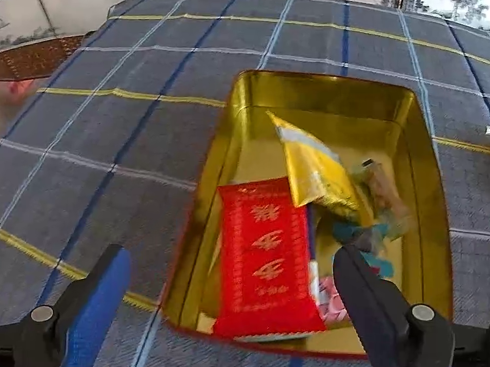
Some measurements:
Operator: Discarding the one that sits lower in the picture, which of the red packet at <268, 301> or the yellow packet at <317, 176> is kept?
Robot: The yellow packet
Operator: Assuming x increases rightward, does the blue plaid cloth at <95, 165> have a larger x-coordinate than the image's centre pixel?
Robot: No
